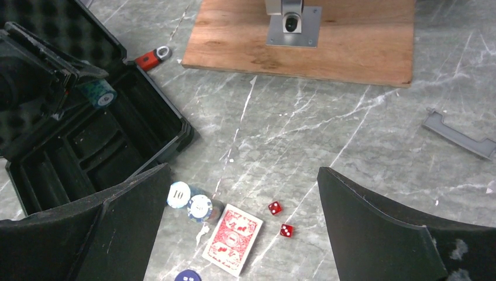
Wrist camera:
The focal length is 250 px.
**Question:** In the direction the gripper is pointing, how far off is the grey bracket at 482,147 (centimeters)? Reply in plain English.
**Answer:** The axial distance from the jaws to the grey bracket at 482,147 is 15.8 cm.

**Question:** Checking alignment with the grey bracket at 482,147: does the arm go left or right? Reply in plain English.
**Answer:** The grey bracket at 482,147 lies to the gripper's right.

